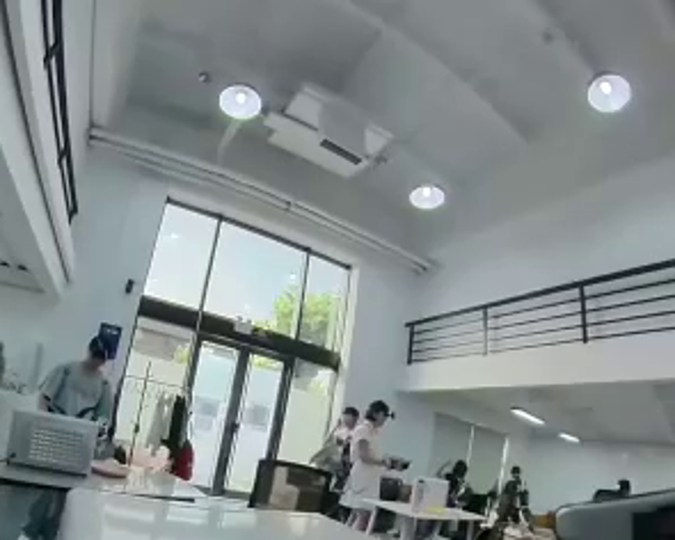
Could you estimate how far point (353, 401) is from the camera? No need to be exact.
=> About 547cm from the camera.
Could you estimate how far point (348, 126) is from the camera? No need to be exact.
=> About 493cm from the camera.
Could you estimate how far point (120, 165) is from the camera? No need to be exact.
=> About 466cm from the camera.
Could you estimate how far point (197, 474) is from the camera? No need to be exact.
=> About 393cm from the camera.
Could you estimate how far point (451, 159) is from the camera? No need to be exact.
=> About 603cm from the camera.
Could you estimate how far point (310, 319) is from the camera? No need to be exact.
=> About 584cm from the camera.
